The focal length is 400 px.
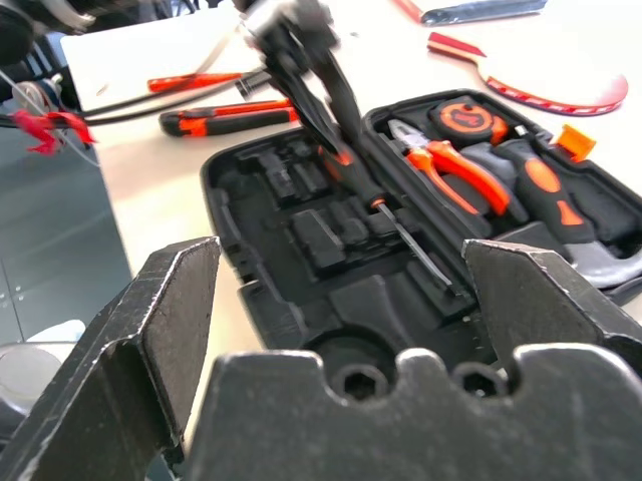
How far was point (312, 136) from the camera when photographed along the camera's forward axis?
313 mm

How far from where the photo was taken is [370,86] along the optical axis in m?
0.39

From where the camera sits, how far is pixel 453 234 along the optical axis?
0.834ft

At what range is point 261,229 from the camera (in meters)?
0.28

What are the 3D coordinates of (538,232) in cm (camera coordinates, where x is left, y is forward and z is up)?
(-14.9, 26.4, 0.5)

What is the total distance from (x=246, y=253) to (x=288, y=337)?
0.07 m

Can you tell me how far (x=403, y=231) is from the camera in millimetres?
265

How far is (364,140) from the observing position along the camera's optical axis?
31.3 cm

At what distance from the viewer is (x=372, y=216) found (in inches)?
10.73

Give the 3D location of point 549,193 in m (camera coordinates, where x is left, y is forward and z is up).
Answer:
(-0.166, 0.280, 0.033)

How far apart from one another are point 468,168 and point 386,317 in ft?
0.47

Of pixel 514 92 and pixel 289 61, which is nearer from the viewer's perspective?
pixel 289 61

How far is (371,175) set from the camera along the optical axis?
0.30 metres

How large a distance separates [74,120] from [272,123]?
0.18m

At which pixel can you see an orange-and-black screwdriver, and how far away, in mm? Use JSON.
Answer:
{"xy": [385, 216], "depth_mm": 273}

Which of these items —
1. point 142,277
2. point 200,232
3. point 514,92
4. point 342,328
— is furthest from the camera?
point 514,92

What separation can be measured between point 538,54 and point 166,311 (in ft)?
1.62

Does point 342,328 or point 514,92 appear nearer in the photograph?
point 342,328
